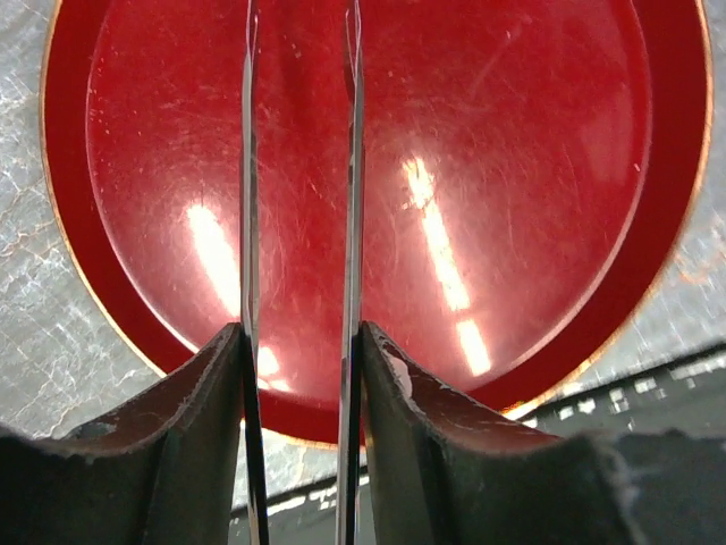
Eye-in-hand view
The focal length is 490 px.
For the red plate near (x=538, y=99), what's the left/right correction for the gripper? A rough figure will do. About 12 cm right.
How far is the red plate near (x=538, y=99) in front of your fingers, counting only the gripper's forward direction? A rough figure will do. 14 cm forward.
